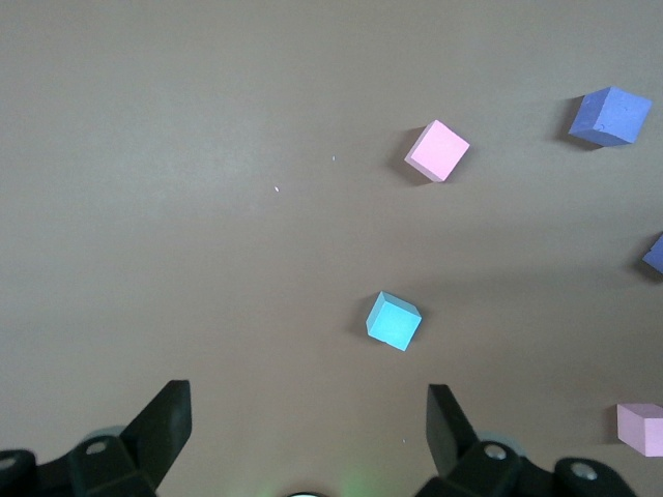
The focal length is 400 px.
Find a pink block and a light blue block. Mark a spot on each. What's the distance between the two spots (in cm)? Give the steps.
Pink block: at (436, 150), depth ~ 55.4 cm
Light blue block: at (395, 320), depth ~ 59.8 cm
Gap across the image ~ 24.7 cm
Depth gap = 59.8 - 55.4 = 4.4 cm
Total distance = sqrt(gap across the image**2 + depth gap**2) = sqrt(24.7**2 + 4.4**2) = 25.1 cm
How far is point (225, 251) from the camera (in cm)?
64.2
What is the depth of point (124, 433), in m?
0.12
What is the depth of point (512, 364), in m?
0.67
